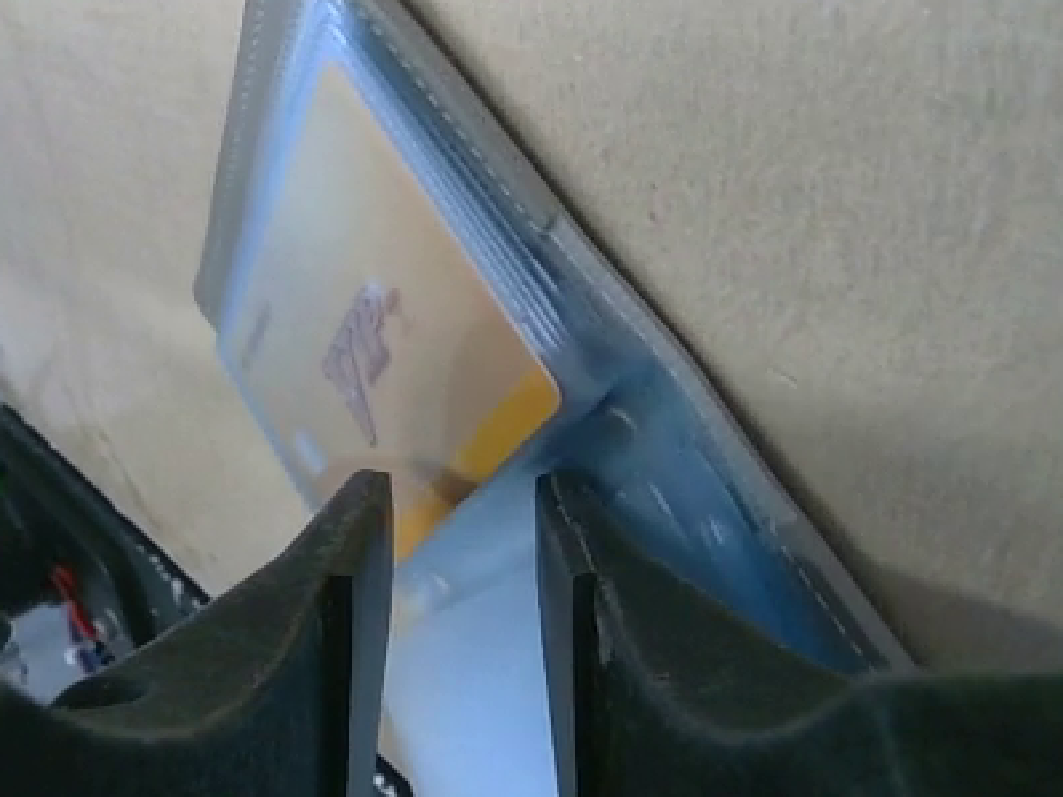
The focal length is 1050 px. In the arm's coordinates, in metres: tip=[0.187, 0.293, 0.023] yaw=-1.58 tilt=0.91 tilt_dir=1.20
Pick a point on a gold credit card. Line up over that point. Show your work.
Gold credit card: at (376, 353)
Spot straight below the gripper: (486, 478)
Gap right in the picture ≈ -0.025 m
Gap up in the picture ≈ 0.010 m
Picture right, in the arm's axes = (cos(yaw), sin(yaw)) = (cos(-1.58), sin(-1.58)) = (-0.009, -1.000)
Picture up, in the arm's axes = (-sin(yaw), cos(yaw)) = (1.000, -0.009)
Move = gap right × picture right + gap up × picture up = -0.025 × (-0.009, -1.000) + 0.010 × (1.000, -0.009) = (0.010, 0.025) m
Target = tip + move = (0.187, 0.293) + (0.010, 0.025) = (0.197, 0.318) m
Length of the move = √(0.010² + 0.025²) = 0.027 m
Already lined up (within 0.02 m)? 0.027 ≥ 0.02, so no
